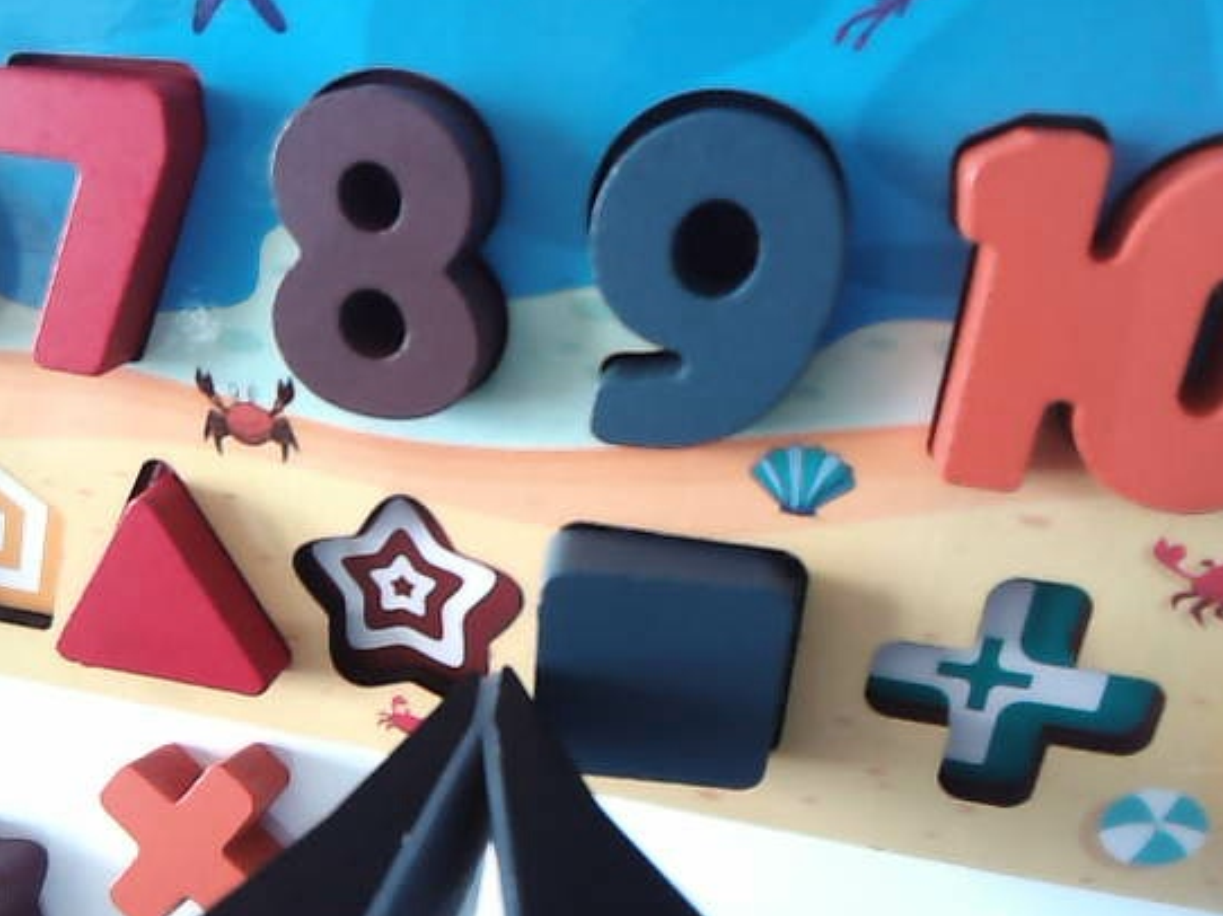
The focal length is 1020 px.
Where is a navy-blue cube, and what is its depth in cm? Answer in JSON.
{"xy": [664, 630], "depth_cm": 14.9}
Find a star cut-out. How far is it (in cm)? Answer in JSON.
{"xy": [429, 637], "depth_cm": 17.5}
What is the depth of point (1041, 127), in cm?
11.9
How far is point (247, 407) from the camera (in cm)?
16.3
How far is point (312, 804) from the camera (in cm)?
19.9
